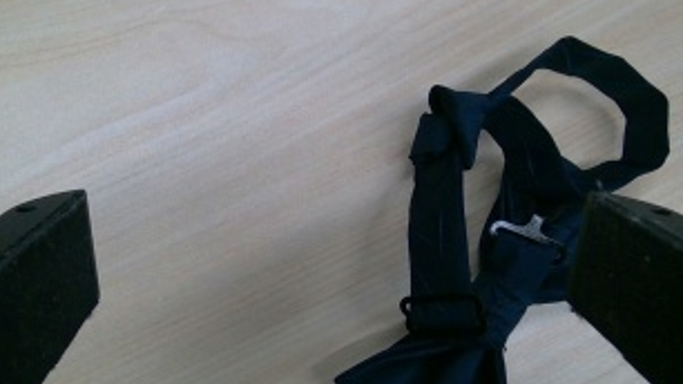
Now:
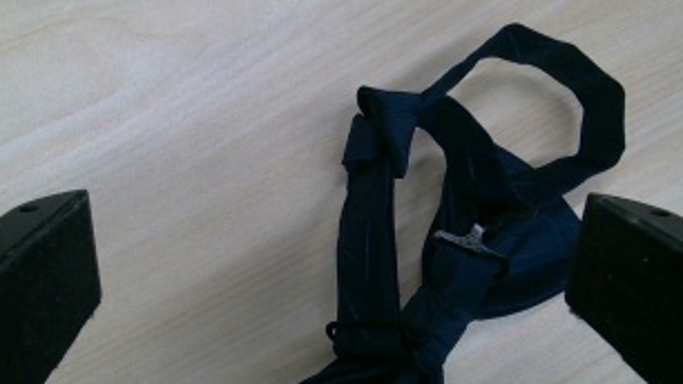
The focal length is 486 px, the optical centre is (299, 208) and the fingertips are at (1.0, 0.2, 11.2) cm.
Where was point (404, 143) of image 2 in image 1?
[473, 137]
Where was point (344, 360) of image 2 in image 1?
[415, 336]
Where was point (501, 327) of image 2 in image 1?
[557, 312]
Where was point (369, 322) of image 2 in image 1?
[444, 295]
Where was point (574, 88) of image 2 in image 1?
[618, 98]
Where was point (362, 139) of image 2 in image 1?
[431, 134]
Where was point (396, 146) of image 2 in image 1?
[466, 139]
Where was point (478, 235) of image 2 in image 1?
[538, 225]
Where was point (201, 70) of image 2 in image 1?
[279, 70]
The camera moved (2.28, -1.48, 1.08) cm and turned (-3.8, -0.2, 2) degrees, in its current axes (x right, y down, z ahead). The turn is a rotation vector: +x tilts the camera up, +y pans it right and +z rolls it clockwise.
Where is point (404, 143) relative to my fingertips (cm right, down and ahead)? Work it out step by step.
Same point in image 1: (473, 137)
Lens distortion: small
Corrected for the turn = (473, 137) rotated by (3.8, 0.2, -2) degrees = (474, 97)
Parallax in x = 474 − 404 = 70 px
Pixels from centre = 474 − 299 = 175 px
Depth = (focal length × move right − pixels from centre × move ahead) ÷ parallax = (486 × 2.28 − 175 × 1.08) ÷ 70 = (1108.08 − 189) ÷ 70 = 919.08 ÷ 70 = 13.1 cm
Right of the camera = (x − centre x) × depth ÷ focal length = (404 − 299) × 13.1 ÷ 486 = 2.8 cm
Down from the camera = (y − centre y) × depth ÷ focal length = (143 − 208) × 13.1 ÷ 486 = -1.8 cm
From the fingertips = (right, down, depth) − fingertips = (2.8, -1.8, 13.1) − (1.0, 0.2, 11.2) = (1.8, -2.0, 1.9) cm
Between the fingers? no
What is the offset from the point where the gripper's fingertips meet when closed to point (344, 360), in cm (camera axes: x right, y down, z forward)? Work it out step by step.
Same point in image 1: (415, 336)
Lens distortion: small
Corrected for the turn = (415, 336) rotated by (3.8, 0.2, -2) degrees = (419, 298)
Parallax in x = 419 − 344 = 75 px
Pixels from centre = 419 − 299 = 120 px
Depth = (focal length × move right − pixels from centre × move ahead) ÷ parallax = (486 × 2.28 − 120 × 1.08) ÷ 75 = (1108.08 − 129.6) ÷ 75 = 978.48 ÷ 75 = 13.0 cm
Right of the camera = (x − centre x) × depth ÷ focal length = (344 − 299) × 13.0 ÷ 486 = 1.2 cm
Down from the camera = (y − centre y) × depth ÷ focal length = (360 − 208) × 13.0 ÷ 486 = 4.1 cm
From the fingertips = (right, down, depth) − fingertips = (1.2, 4.1, 13.0) − (1.0, 0.2, 11.2) = (0.2, 3.9, 1.8) cm
Between the fingers? no
